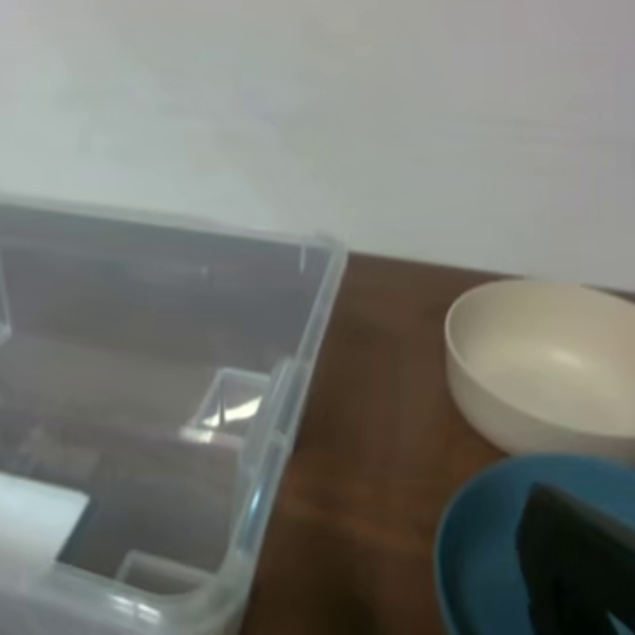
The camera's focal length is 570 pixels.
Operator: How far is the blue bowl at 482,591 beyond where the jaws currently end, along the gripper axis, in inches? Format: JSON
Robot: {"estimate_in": 5.9}
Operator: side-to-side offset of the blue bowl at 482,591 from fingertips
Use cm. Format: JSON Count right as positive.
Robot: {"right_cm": 13.5}
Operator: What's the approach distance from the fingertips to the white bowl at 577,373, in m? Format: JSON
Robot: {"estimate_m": 0.318}
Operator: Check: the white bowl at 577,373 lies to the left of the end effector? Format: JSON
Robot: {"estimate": false}
